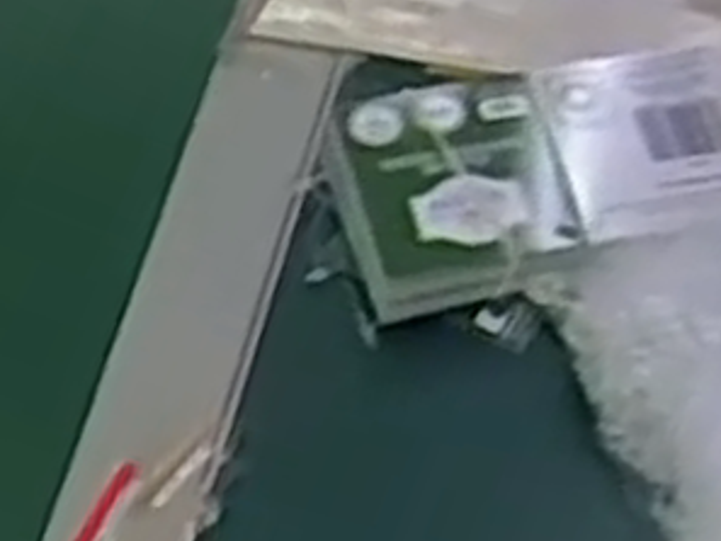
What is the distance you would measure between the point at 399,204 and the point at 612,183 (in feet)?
0.21

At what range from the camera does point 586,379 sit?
54.6 cm

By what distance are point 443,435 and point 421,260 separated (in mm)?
52

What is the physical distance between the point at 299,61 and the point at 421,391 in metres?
0.14

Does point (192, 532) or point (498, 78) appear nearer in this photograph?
point (192, 532)

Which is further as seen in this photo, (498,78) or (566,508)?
(498,78)

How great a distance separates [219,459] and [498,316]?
0.312 ft

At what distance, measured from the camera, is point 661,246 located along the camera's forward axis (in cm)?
54.7

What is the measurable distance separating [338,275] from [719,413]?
13.0 cm

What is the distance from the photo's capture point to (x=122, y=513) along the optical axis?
551mm

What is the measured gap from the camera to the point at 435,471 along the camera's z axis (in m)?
0.55

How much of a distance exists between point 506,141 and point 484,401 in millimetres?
83

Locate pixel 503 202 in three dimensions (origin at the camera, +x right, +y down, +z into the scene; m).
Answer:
(0.043, -0.021, 0.570)

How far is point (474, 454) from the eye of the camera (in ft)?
1.80

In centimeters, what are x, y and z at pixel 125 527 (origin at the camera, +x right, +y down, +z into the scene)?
(-6.9, 7.5, 54.8)

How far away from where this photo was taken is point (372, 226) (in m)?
0.57

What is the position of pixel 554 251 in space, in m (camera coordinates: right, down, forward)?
(0.058, -0.006, 0.560)

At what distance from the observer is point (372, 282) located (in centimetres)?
56.8

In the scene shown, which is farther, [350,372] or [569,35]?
[569,35]

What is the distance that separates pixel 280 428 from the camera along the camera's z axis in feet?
1.83

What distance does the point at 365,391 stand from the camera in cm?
56.6
